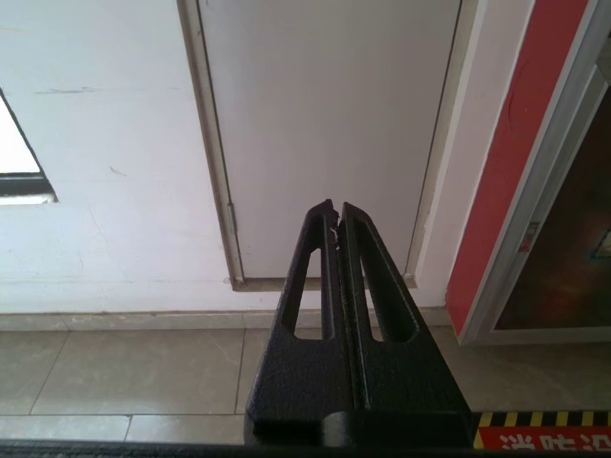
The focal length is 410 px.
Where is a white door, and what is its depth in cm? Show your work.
Location: (324, 128)
Opposite edges: (221, 138), (431, 138)
Size in the image = 431 - 221 = 210 px
Actual size ≈ 49.8 cm
Depth = focal length * actual size / size in the image = 410 * 49.8 / 210 = 97.2 cm
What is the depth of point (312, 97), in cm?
91.6
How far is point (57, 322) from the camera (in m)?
1.38
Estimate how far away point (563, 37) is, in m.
0.67
